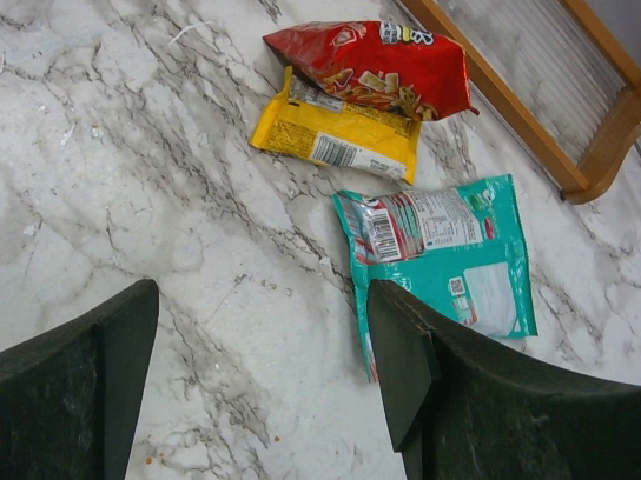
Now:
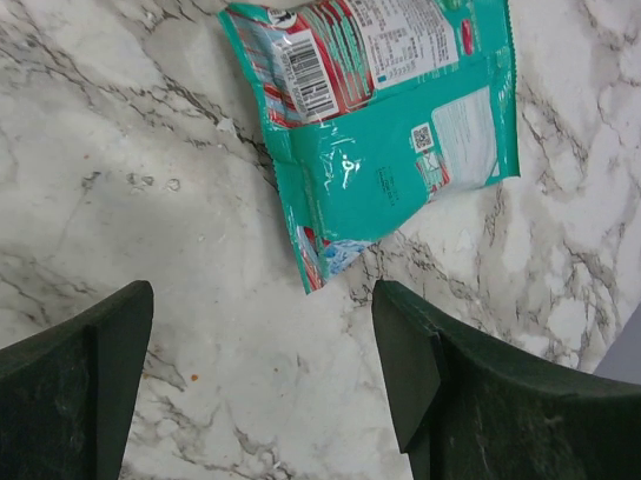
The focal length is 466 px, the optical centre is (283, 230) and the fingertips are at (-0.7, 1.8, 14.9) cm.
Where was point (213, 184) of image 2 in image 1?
[312, 297]
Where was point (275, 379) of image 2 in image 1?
[335, 461]
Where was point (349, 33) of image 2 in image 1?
[410, 214]
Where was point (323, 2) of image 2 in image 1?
[395, 196]
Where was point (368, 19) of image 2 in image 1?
[422, 208]
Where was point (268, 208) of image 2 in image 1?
[346, 322]
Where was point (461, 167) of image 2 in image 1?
[486, 313]
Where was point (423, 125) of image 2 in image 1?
[457, 278]
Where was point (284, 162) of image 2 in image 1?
[362, 287]
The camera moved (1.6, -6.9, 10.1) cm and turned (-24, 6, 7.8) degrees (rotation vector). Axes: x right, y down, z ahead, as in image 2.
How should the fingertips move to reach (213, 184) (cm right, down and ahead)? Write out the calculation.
In image 1: (312, 297)
Lens distortion: small
Corrected for the turn = (312, 297) rotated by (24, -6, -7.8) degrees = (258, 97)
Parallax in y = 97 - 184 = -87 px
Pixels from centre = 97 - 230 = -133 px
Depth = (focal length * move down - pixels from centre * move ahead) / parallax = (466 * (-6.9) - (-133) * 10.1) / (-87) = (-3215.4 - (-1343.3)) / (-87) = -1872.1 / (-87) = 21.5 cm
Right of the camera = (x - centre x) * depth / focal length = (213 - 283) * 21.5 / 466 = -3.2 cm
Down from the camera = (y - centre y) * depth / focal length = (184 - 230) * 21.5 / 466 = -2.1 cm
From the fingertips = (right, down, depth) - fingertips = (-3.2, -2.1, 21.5) - (-0.7, 1.8, 14.9) = (-2.5, -3.9, 6.6) cm
Is that point where the fingertips would close? no
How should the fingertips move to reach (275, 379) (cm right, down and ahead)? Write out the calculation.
In image 1: (335, 461)
Lens distortion: small
Corrected for the turn = (335, 461) rotated by (24, -6, -7.8) degrees = (298, 244)
Parallax in y = 244 - 379 = -135 px
Pixels from centre = 244 - 230 = 14 px
Depth = (focal length * move down - pixels from centre * move ahead) / parallax = (466 * (-6.9) - 14 * 10.1) / (-135) = (-3215.4 - 141.4) / (-135) = -3356.8 / (-135) = 24.9 cm
Right of the camera = (x - centre x) * depth / focal length = (275 - 283) * 24.9 / 466 = -0.4 cm
Down from the camera = (y - centre y) * depth / focal length = (379 - 230) * 24.9 / 466 = 8.0 cm
From the fingertips = (right, down, depth) - fingertips = (-0.4, 8.0, 24.9) - (-0.7, 1.8, 14.9) = (0.3, 6.2, 10.0) cm
Is that point where the fingertips would close? no
